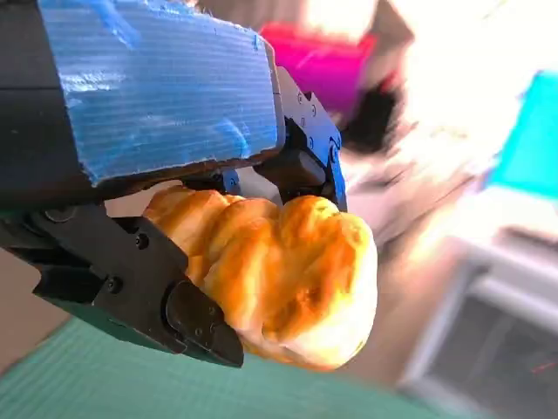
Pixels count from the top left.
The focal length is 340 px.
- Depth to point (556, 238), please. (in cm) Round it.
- 98 centimetres or so.
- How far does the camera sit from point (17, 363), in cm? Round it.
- Depth: 30 centimetres.
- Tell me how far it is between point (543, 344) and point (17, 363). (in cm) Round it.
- Straight line: 121 centimetres.
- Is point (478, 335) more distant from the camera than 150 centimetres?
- No.
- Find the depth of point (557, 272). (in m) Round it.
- Looks like 0.79 metres.
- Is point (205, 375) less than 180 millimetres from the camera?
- No.
